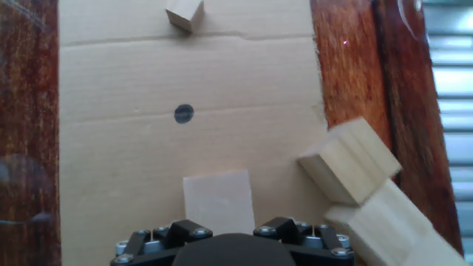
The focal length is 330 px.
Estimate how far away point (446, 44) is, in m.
0.39
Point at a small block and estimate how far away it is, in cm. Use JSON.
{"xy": [186, 21], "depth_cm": 36.8}
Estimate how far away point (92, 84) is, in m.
0.37
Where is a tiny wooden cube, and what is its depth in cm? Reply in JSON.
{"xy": [386, 225], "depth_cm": 30.5}
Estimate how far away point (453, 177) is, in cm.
37.4
